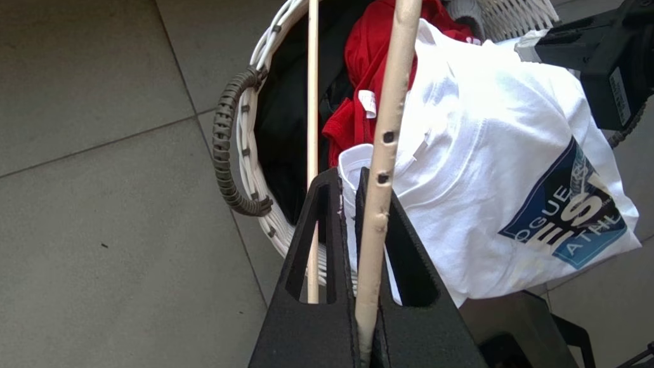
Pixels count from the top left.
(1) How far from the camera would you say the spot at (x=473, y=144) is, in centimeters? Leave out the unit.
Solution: 35.1
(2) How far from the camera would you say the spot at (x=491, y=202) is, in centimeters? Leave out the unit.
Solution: 36.6
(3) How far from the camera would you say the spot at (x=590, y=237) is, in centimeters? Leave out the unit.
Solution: 42.9
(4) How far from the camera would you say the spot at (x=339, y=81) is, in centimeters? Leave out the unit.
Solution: 41.1
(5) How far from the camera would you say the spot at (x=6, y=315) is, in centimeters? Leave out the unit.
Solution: 58.8
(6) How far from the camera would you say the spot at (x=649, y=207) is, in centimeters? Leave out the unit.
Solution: 101.5
